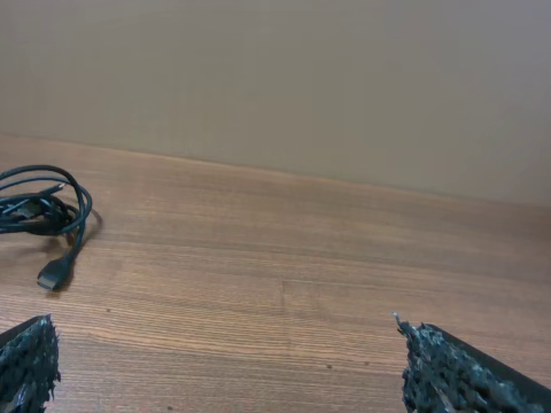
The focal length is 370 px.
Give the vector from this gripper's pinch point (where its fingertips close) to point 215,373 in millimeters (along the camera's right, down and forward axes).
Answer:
(-35, 92, 182)

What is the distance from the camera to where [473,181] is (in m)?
0.699

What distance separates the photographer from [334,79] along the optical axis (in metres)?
0.579

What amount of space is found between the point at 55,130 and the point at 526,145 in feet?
2.576

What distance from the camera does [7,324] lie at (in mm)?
269

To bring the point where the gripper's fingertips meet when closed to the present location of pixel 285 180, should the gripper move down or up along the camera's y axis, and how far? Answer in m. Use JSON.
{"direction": "up", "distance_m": 0.076}

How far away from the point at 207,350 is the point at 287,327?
0.077 meters

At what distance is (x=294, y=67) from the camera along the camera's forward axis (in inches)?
22.12

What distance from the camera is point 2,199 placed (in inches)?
12.57

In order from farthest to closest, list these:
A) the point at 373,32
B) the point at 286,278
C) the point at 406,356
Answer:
1. the point at 373,32
2. the point at 286,278
3. the point at 406,356

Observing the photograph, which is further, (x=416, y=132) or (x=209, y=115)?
(x=416, y=132)

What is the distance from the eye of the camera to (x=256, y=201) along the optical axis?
0.526 metres

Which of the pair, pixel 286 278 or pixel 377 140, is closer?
pixel 286 278

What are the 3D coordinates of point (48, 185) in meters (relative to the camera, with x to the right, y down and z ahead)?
(-0.292, -0.027, 0.452)

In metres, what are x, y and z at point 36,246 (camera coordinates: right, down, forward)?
(-0.241, 0.040, 0.352)

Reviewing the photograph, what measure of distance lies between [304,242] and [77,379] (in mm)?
285

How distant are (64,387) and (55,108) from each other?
18.19 inches

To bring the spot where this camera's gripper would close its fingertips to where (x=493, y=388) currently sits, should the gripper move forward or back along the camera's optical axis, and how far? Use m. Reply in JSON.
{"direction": "back", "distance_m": 0.023}

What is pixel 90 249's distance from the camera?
0.365 meters

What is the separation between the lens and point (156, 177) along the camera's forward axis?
0.528 m

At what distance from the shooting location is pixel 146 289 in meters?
0.335

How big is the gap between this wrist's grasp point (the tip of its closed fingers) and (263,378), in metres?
0.212

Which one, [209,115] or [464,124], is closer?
[209,115]

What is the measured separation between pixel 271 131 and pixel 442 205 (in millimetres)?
310

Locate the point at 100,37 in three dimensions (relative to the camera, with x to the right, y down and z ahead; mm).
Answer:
(-251, -243, 510)

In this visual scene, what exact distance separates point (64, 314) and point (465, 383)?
0.303 metres

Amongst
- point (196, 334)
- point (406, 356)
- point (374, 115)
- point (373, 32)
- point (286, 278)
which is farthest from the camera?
point (374, 115)
